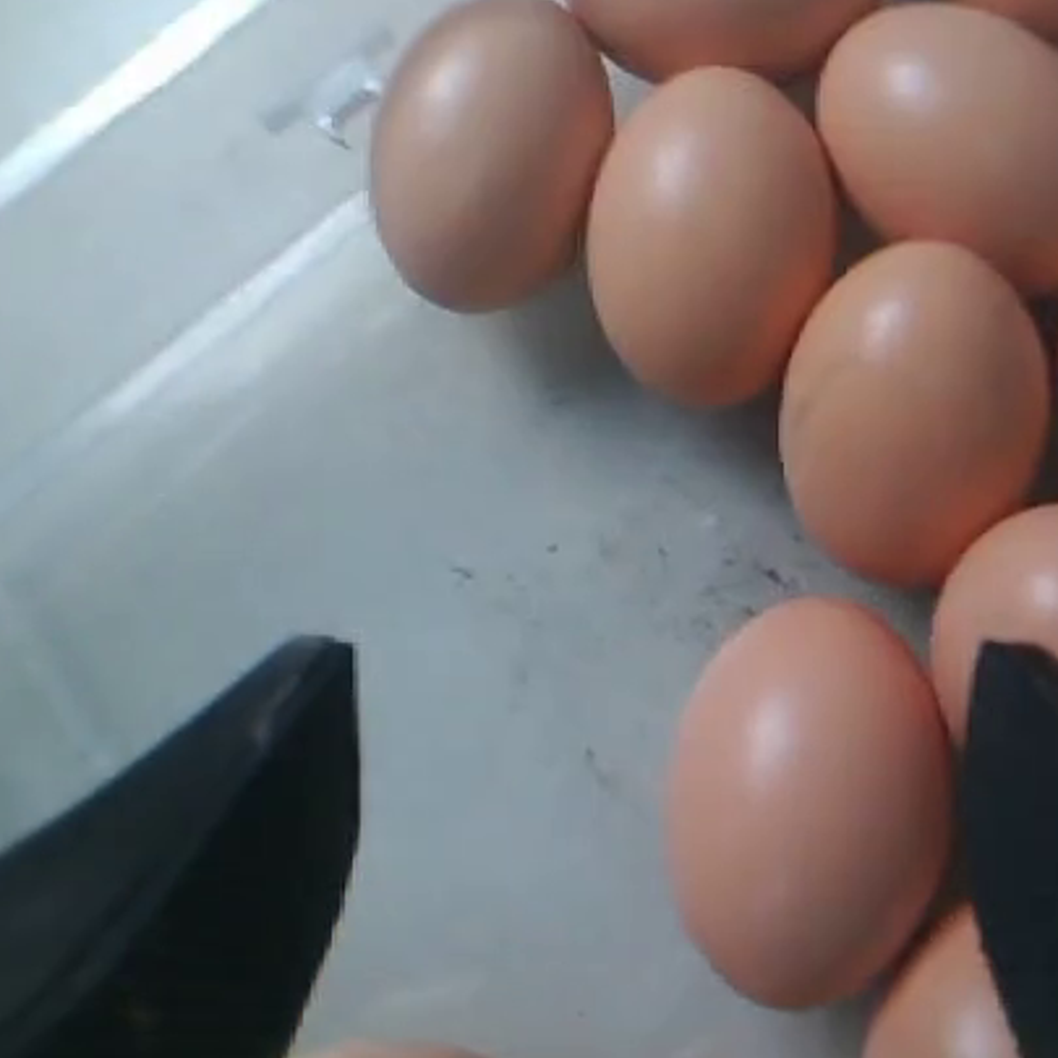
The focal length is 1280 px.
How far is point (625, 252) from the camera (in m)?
0.207
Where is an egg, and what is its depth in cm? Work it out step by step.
Pixel: (811, 774)
Edge pixels: (809, 599), (809, 1004)
Span in the image = 1004 − 599 = 405 px
Actual span ≈ 5.5 cm
Distance = focal length × actual span / span in the image = 1280 × 5.5 / 405 = 17.4 cm
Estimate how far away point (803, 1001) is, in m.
0.177
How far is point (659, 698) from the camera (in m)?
0.229
